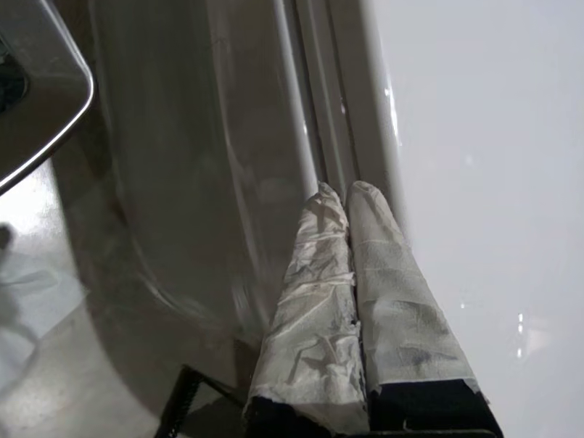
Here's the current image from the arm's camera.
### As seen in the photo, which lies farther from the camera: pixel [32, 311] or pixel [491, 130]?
pixel [32, 311]

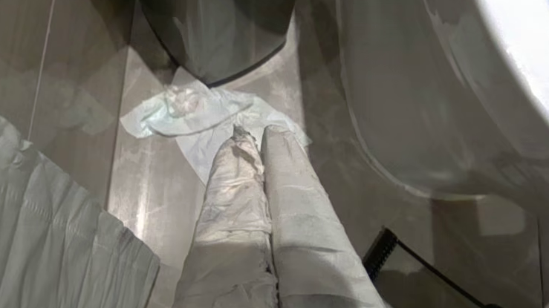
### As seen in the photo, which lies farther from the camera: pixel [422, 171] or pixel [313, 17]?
pixel [313, 17]

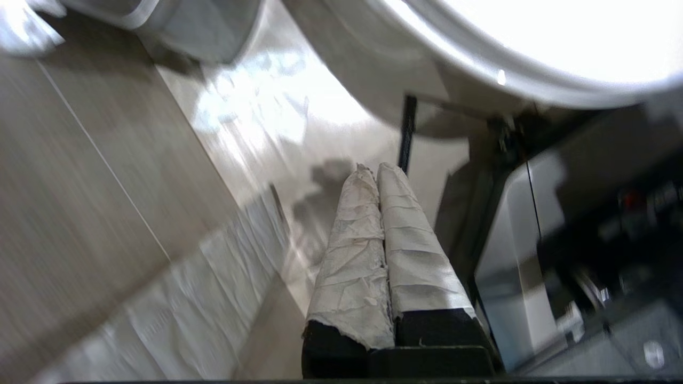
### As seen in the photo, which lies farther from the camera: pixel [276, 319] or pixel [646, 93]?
pixel [276, 319]

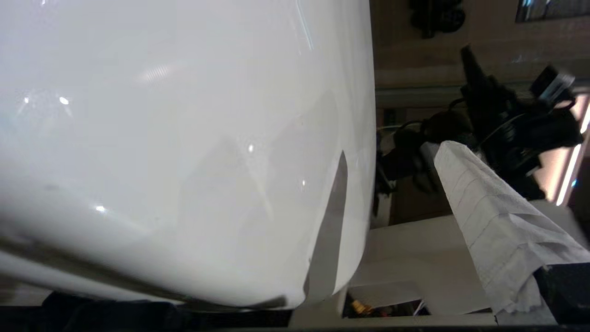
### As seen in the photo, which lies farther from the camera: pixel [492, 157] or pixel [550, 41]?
pixel [550, 41]

